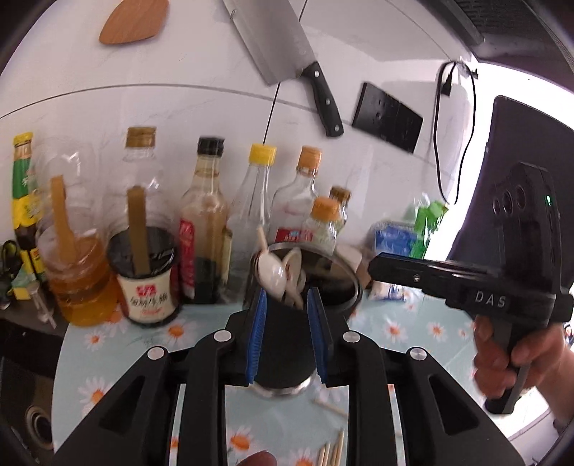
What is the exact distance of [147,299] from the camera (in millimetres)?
229

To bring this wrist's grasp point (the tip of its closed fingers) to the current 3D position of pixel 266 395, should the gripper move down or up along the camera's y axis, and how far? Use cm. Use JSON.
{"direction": "down", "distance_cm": 15.7}

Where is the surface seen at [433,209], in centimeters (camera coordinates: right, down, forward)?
(36.5, -7.5, 46.4)

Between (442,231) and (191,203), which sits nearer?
(191,203)

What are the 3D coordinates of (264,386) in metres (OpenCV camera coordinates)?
(-0.028, 0.176, 0.223)

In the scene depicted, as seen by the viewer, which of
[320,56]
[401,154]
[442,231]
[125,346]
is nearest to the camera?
[125,346]

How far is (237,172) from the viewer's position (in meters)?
0.305

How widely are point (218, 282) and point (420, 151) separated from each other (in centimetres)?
49.0

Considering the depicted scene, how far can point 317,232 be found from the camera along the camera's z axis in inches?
11.00

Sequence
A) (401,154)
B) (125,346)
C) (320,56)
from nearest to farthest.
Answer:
(125,346) < (320,56) < (401,154)

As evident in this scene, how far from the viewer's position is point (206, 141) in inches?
8.64

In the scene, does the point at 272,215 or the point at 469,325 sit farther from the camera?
the point at 469,325

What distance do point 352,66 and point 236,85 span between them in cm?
18.7

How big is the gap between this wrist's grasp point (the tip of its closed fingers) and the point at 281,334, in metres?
0.059

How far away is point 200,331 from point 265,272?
175 millimetres

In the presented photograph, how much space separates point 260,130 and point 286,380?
0.322 metres

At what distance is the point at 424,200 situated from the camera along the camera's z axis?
1.617 ft

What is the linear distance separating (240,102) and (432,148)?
1.431 feet

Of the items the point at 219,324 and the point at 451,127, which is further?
the point at 451,127

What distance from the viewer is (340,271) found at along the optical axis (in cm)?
22.9

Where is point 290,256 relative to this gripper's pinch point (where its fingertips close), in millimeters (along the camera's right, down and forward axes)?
(3, -18, 95)

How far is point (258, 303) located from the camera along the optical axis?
4.14 inches

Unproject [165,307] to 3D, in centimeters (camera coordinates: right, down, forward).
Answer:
(-16.6, 9.2, 25.9)

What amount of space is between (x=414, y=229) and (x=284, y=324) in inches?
17.63

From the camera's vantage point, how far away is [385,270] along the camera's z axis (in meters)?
0.150

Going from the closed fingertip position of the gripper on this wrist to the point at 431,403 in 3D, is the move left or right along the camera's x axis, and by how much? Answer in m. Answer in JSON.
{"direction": "right", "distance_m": 0.042}

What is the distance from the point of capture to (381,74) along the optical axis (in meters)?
0.283
